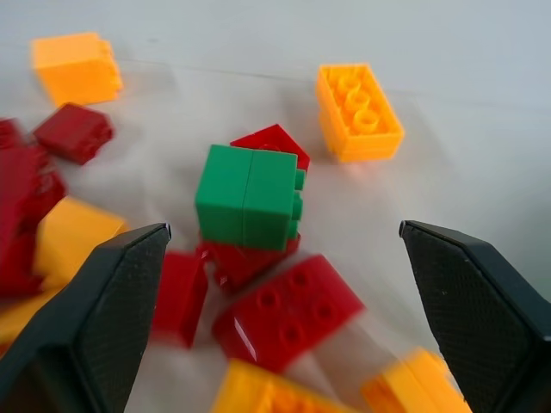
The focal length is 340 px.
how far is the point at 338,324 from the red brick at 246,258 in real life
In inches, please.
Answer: 1.8
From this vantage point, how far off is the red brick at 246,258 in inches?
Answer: 5.6
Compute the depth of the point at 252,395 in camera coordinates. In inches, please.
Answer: 4.1
